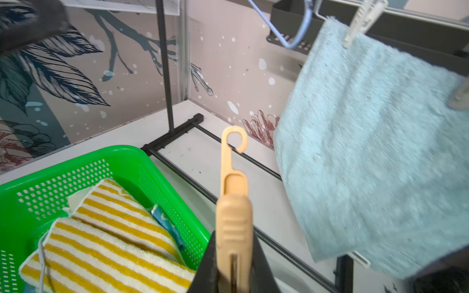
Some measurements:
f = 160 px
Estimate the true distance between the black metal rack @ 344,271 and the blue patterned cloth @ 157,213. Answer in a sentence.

The distance from the black metal rack @ 344,271 to the blue patterned cloth @ 157,213 is 0.405 m.

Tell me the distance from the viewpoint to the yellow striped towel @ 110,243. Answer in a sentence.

The range from the camera to the yellow striped towel @ 110,243 is 0.259 m.

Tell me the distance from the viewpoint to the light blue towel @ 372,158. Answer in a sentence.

The camera is separated from the light blue towel @ 372,158 by 0.236 m.

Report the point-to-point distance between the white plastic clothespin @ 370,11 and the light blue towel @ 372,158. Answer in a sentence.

distance from the white plastic clothespin @ 370,11 to the light blue towel @ 372,158 is roughly 0.185 m

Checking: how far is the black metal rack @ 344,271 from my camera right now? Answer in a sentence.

The picture puts the black metal rack @ 344,271 at a depth of 0.349 m.

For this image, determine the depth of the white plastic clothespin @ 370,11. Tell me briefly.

The white plastic clothespin @ 370,11 sits 0.216 m from the camera.

